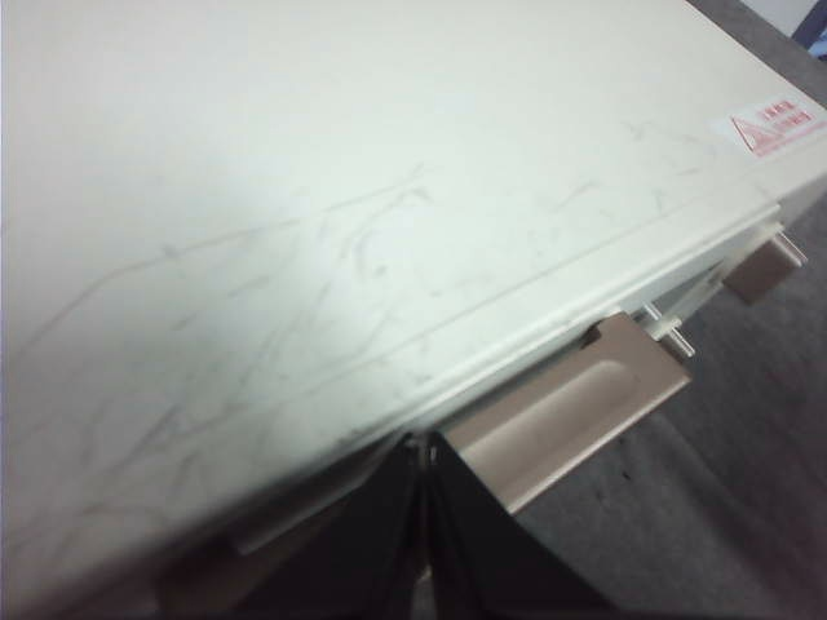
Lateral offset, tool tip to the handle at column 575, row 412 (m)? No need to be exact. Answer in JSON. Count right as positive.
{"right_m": 0.04}
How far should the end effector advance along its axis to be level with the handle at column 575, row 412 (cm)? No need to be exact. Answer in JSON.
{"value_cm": 1}
